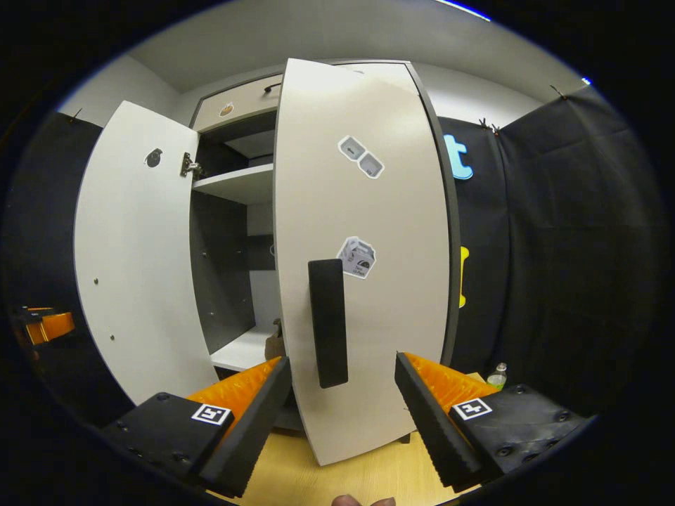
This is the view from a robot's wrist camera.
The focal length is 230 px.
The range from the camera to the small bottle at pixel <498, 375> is 42.5 centimetres.
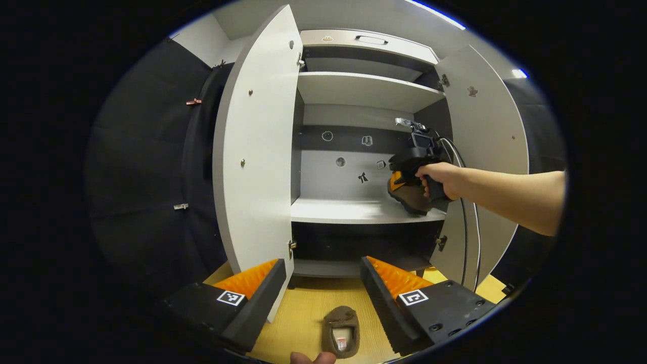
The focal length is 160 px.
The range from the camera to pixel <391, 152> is 63.7 centimetres.
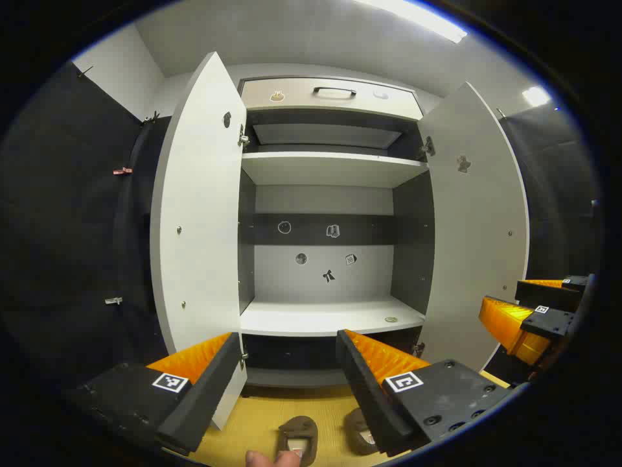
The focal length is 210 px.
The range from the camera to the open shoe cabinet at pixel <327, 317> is 51.2 centimetres.
